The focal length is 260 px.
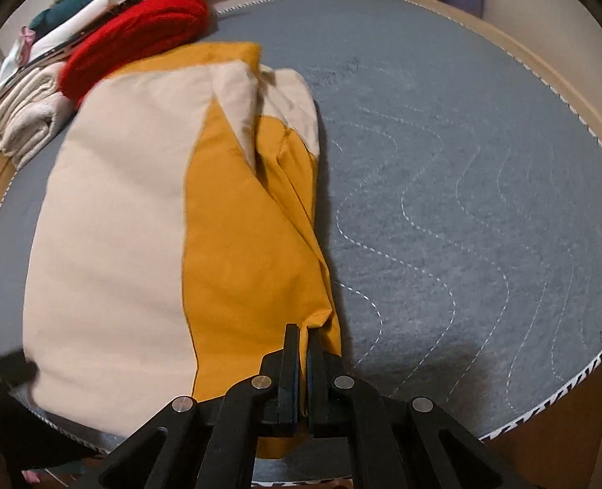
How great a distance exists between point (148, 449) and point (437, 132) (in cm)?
30.4

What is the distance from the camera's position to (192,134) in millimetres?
160

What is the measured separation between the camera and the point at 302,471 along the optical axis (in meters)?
0.11

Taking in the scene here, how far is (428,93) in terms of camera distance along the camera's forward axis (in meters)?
0.25

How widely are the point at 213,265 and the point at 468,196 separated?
200 mm

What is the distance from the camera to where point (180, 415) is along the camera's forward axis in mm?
55

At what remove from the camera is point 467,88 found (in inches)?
10.13

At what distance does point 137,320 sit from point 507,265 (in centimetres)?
26.2

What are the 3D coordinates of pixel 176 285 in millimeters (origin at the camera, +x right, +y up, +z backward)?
(-72, -22, -134)

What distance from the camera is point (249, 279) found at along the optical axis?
122 millimetres

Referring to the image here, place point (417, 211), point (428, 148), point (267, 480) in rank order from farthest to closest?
point (428, 148) → point (417, 211) → point (267, 480)

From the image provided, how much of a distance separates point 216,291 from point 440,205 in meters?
0.17

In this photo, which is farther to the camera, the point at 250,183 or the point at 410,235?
the point at 410,235

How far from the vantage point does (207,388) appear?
11.1 cm

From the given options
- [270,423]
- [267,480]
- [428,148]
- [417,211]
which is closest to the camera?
[270,423]

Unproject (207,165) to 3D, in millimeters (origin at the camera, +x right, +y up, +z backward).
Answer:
(-58, 50, -147)

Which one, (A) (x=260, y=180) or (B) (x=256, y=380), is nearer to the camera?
(B) (x=256, y=380)

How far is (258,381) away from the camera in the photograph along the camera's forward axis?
0.242ft

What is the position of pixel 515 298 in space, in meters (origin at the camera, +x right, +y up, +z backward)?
(0.159, -0.036, -0.136)

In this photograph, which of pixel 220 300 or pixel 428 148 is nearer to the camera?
pixel 220 300

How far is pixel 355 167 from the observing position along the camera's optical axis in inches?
8.24

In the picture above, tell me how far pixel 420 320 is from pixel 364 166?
133 mm

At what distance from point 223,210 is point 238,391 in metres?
0.10
